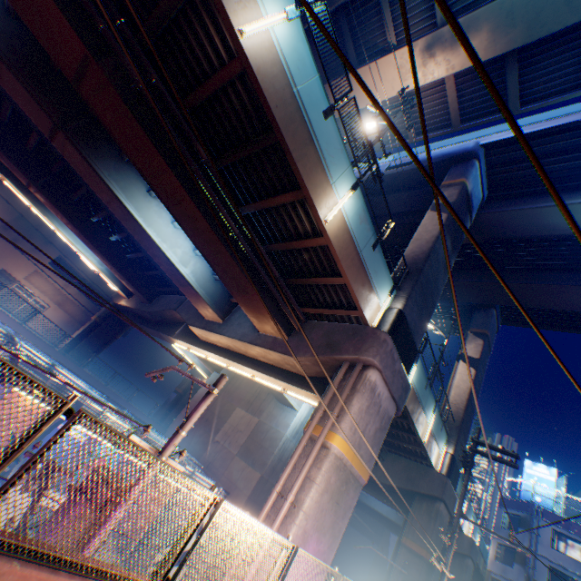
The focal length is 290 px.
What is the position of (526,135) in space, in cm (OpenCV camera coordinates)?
(1441, -943, 1770)

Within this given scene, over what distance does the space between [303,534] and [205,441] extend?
1858cm

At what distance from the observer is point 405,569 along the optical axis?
54.2 feet

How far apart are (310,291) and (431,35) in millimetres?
14871

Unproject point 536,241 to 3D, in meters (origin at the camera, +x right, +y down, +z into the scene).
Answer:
(18.33, -3.68, 21.61)

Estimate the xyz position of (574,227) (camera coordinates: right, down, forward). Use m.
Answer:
(1.89, -0.42, 1.93)

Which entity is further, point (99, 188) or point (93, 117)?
point (99, 188)

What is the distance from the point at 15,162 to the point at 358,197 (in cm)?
2201

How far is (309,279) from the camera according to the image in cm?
1159

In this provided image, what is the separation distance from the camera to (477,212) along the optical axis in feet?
68.8

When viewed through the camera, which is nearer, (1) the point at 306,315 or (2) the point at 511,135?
(1) the point at 306,315

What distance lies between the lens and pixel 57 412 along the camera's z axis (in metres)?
2.74

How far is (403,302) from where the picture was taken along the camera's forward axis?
12.6 metres

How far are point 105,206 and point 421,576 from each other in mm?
29242

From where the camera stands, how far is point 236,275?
11.8 m

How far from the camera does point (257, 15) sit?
6.96 metres

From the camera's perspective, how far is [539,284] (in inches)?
870

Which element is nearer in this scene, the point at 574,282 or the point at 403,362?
the point at 403,362

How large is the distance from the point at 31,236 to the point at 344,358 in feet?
138

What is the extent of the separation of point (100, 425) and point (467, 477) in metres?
15.1

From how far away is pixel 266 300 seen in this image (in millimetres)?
12281

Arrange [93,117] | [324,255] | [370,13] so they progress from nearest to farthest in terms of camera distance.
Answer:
[324,255] → [93,117] → [370,13]

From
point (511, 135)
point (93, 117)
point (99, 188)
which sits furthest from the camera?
point (511, 135)
